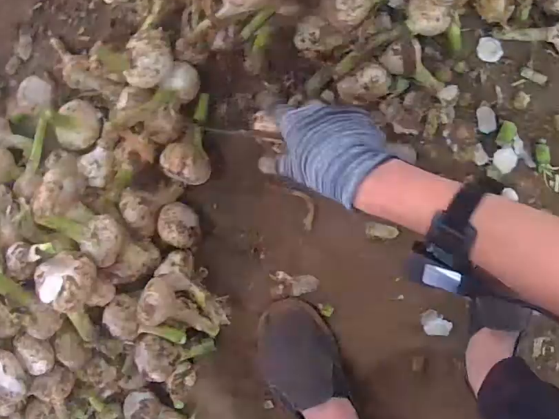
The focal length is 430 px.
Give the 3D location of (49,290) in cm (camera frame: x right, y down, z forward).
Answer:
(-22.8, 7.4, 36.9)

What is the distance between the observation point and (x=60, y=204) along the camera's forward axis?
1.367ft

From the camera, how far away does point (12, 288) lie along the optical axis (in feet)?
1.219

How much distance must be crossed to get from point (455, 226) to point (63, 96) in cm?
49.0

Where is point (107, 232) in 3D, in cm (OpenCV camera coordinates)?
(-18.5, 2.2, 42.9)

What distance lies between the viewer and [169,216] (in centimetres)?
46.8

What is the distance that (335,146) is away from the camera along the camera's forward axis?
35.4 cm

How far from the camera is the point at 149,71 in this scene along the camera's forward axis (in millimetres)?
408

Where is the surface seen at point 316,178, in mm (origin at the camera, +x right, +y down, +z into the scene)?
(31, -27, 365)

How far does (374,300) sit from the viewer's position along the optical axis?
0.508 metres

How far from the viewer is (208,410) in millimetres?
573

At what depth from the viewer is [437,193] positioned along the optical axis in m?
0.332

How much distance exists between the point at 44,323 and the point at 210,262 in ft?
0.725

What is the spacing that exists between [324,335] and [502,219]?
286 mm

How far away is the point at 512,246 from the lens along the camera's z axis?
0.885ft
